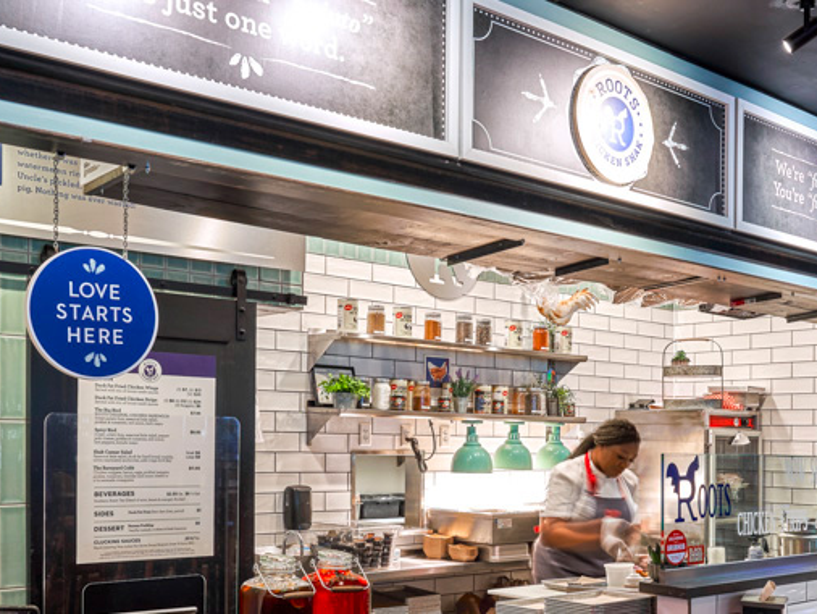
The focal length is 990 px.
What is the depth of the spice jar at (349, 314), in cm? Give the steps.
Endpoints: (348, 298), (348, 332)
Real size ≈ 23.1 cm
Apparent size = 332 - 298 = 34 px
Depth = focal length * real size / apparent size = 990 * 23.1 / 34 = 672.6 cm
